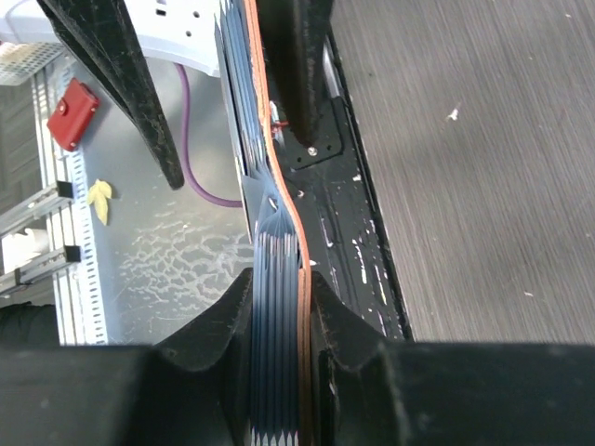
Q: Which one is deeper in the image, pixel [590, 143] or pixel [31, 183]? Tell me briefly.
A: Given pixel [31, 183] and pixel [590, 143], the farther one from the lens is pixel [31, 183].
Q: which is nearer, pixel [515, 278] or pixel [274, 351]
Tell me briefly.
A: Between pixel [515, 278] and pixel [274, 351], the lens is nearest to pixel [274, 351].
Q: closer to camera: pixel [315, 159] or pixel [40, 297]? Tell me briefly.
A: Between pixel [315, 159] and pixel [40, 297], the one closer to the camera is pixel [315, 159].
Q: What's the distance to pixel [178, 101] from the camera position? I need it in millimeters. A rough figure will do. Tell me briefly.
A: The camera is separated from pixel [178, 101] by 596 mm.
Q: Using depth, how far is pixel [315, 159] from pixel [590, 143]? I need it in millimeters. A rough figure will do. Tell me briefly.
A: The segment joining pixel [315, 159] and pixel [590, 143] has a length of 267 mm.
